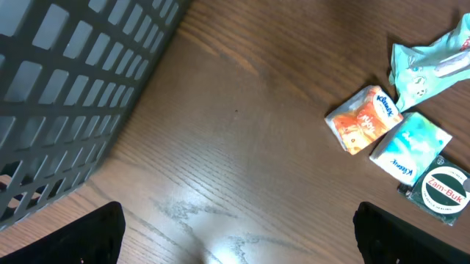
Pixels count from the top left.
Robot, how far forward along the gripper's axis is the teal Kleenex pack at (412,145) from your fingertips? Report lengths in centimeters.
16.8cm.
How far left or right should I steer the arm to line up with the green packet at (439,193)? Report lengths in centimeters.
23.9cm right.
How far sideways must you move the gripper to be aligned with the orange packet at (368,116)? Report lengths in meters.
0.151m right.
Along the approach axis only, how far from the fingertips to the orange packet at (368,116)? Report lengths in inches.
7.2in.
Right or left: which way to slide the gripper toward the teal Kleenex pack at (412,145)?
Right.
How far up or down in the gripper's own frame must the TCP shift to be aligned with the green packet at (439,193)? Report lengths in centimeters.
11.4cm down.
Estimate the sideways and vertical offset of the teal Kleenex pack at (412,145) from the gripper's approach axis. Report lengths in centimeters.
20.3cm right / 6.1cm down.
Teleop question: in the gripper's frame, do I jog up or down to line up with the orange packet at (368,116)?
Down.
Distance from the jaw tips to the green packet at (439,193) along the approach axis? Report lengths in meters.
0.147m.
